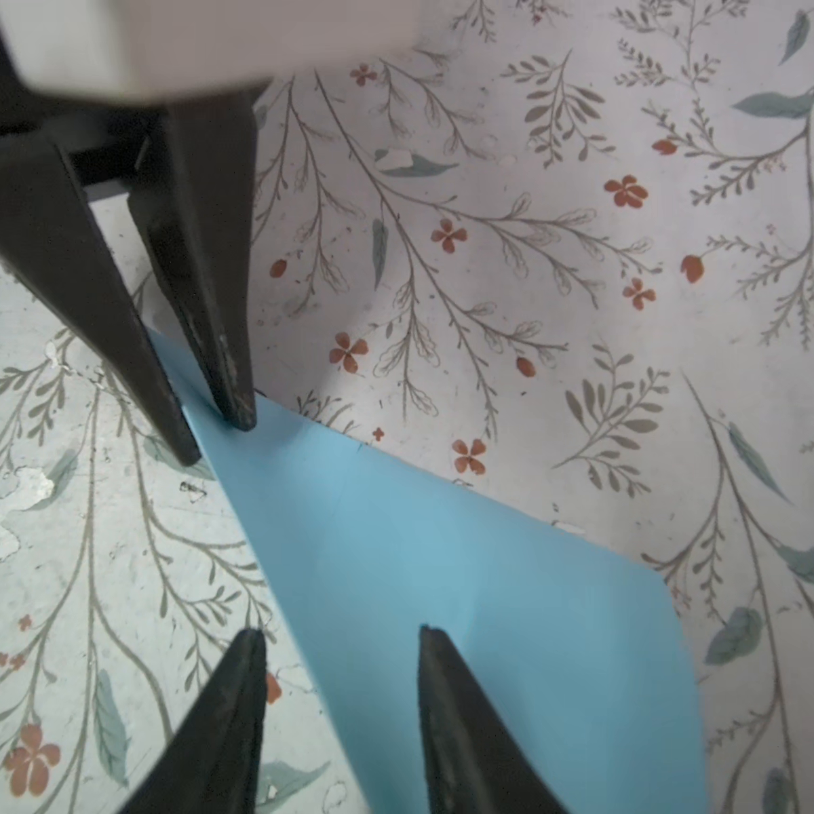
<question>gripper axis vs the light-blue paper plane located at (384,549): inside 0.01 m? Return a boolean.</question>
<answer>False</answer>
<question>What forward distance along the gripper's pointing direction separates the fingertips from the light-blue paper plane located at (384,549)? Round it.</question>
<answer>2 in</answer>
